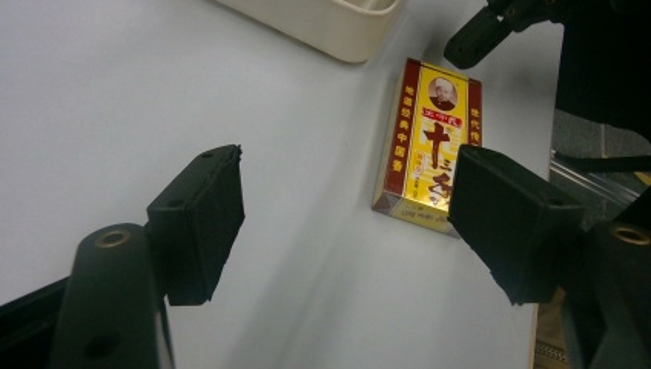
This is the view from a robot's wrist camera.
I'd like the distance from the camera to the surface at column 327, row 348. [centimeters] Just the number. 15.7
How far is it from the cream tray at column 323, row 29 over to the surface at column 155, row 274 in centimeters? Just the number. 21.7
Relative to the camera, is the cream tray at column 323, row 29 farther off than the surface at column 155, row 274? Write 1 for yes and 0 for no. 1
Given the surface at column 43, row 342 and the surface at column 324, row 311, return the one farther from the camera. surface at column 324, row 311
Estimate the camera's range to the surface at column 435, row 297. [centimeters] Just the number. 18.1
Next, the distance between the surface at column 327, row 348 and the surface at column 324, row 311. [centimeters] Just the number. 1.7
